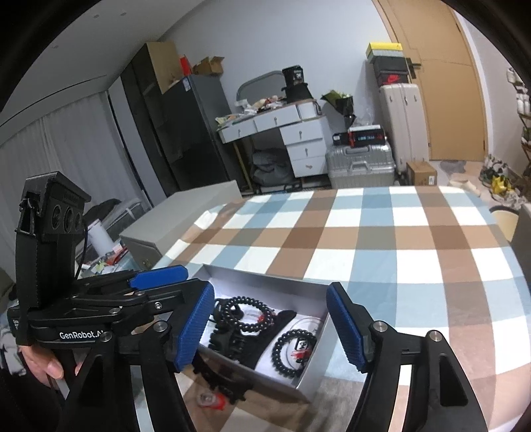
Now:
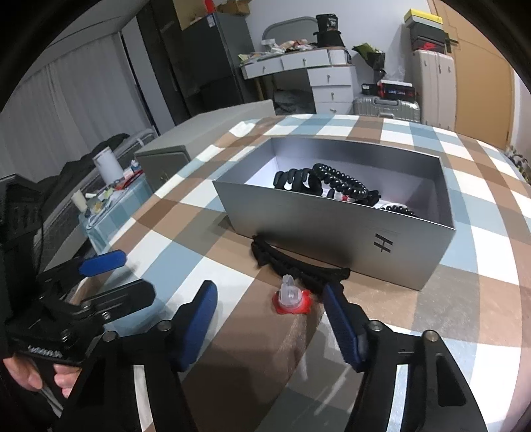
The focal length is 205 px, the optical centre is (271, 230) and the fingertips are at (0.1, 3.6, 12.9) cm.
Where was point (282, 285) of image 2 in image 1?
[206, 389]
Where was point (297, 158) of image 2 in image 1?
[228, 281]
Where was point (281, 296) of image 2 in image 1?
[202, 399]
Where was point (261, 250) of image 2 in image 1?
[196, 362]
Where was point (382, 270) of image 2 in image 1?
[276, 390]
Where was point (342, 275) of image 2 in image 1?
[246, 389]
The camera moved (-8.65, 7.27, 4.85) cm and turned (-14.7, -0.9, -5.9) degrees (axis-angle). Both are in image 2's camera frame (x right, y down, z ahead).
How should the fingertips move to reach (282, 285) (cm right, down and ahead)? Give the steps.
Match in image 1: (206, 389)
Lens distortion: too large to triangulate
Estimated depth ≈ 12.8 cm
Right of the camera = (x - centre x) × depth / focal length = (282 - 271) × 12.8 / 205 = 0.7 cm
Down from the camera = (y - centre y) × depth / focal length = (285 - 230) × 12.8 / 205 = 3.4 cm
From the fingertips = (right, down, depth) - fingertips = (0.7, 3.4, 12.8) - (0.1, 3.6, 12.9) = (0.6, -0.2, -0.1) cm
Between the fingers? yes
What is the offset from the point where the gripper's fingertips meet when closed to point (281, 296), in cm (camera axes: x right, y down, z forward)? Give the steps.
Match in image 1: (202, 399)
Lens distortion: too large to triangulate
Estimated depth ≈ 13.0 cm
Right of the camera = (x - centre x) × depth / focal length = (281 - 271) × 13.0 / 205 = 0.6 cm
Down from the camera = (y - centre y) × depth / focal length = (296 - 230) × 13.0 / 205 = 4.2 cm
From the fingertips = (right, down, depth) - fingertips = (0.6, 4.2, 13.0) - (0.1, 3.6, 12.9) = (0.5, 0.6, 0.1) cm
Between the fingers? yes
